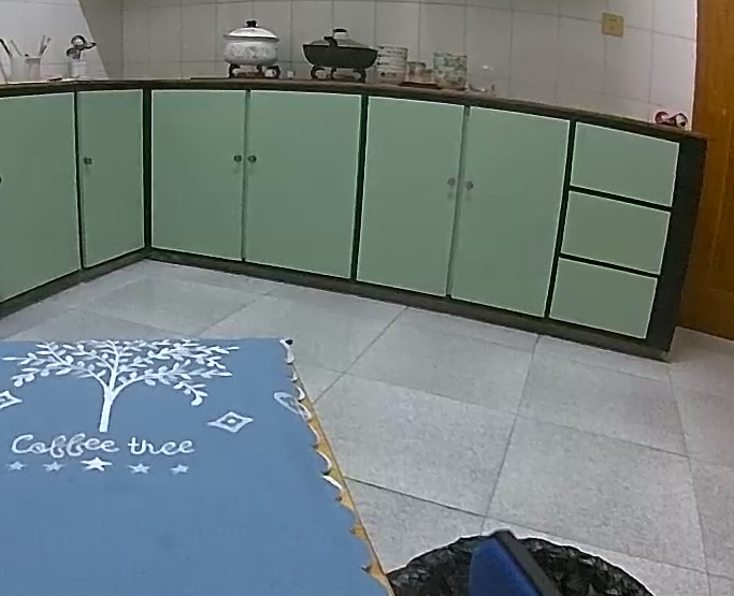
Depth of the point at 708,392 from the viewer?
200 cm
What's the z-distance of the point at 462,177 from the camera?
228 cm
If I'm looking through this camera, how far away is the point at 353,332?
216 cm
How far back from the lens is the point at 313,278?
257 cm
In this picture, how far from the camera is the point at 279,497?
40 cm
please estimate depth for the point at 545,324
232 cm
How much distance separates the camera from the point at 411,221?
238 cm
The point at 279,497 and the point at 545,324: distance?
204 cm
